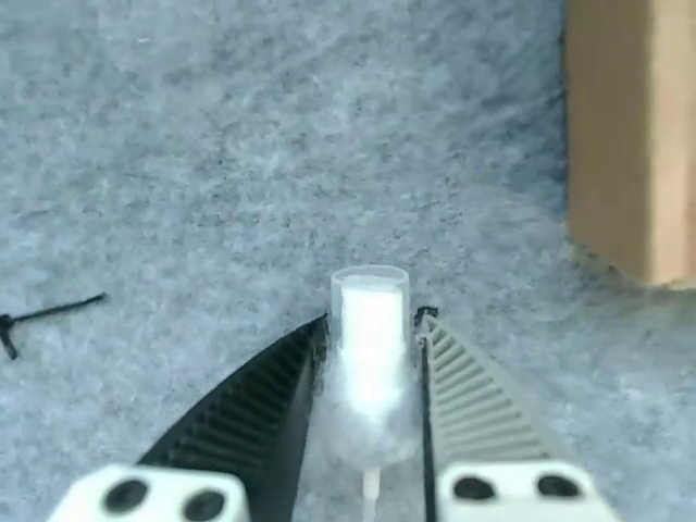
In this picture, how far from the camera is the box @ <625, 143>? [mm] Digits only. -> 83
Work out how far point <569, 154> is from the camera's viewpoint. [mm] Digits only. -> 111
does the carpet @ <44, 315> sit further than 100 mm away from the lens
Yes or no? -> yes
Give me the direct distance from the carpet @ <44, 315> to the box @ <625, 143>. [mm] Digits only. -> 152
Depth of point <276, 160> from the viewer? [mm] Digits only. -> 123
Which is farther out, point <639, 36> or point <51, 17>? -> point <51, 17>
Which of point <525, 491> and point <573, 203> is the camera farther from? -> point <573, 203>
